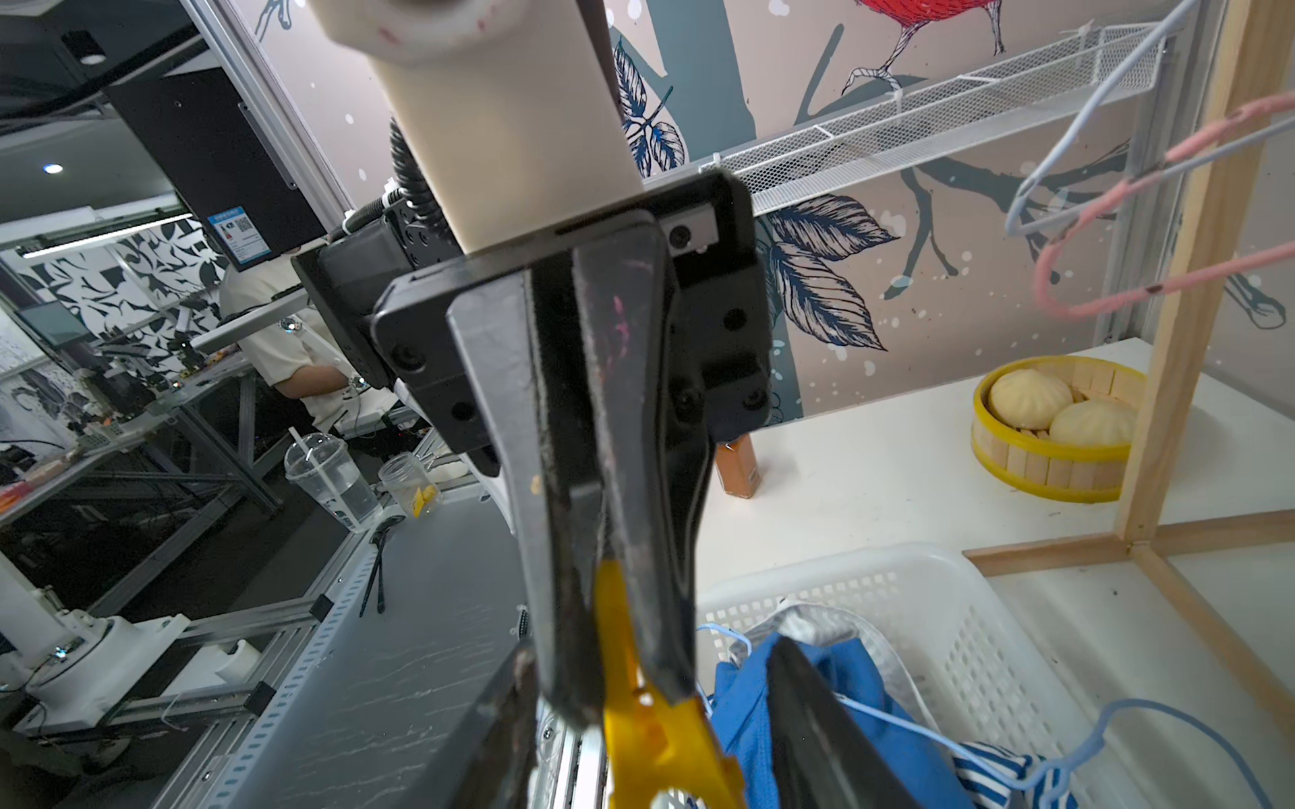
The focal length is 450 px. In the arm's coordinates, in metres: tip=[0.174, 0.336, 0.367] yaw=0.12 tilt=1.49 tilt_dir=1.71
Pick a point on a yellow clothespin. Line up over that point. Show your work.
Yellow clothespin: at (657, 750)
Spot straight below the gripper: (652, 658)
Gap right in the image ≈ 0.004 m
Gap up in the image ≈ -0.020 m
Image right, in the arm's axes = (cos(yaw), sin(yaw)) = (cos(0.12), sin(0.12)) = (0.993, 0.120)
Image up, in the arm's axes = (-sin(yaw), cos(yaw)) = (-0.120, 0.993)
Move = gap right × image right + gap up × image up = 0.004 × (0.993, 0.120) + (-0.020) × (-0.120, 0.993) = (0.006, -0.019) m
Target = tip + move = (0.174, 0.336) + (0.006, -0.019) = (0.180, 0.317) m
Distance to move = √(0.006² + (-0.019)²) = 0.01992 m
Lined up already (within 0.02 m)? 0.01992 < 0.02, so yes
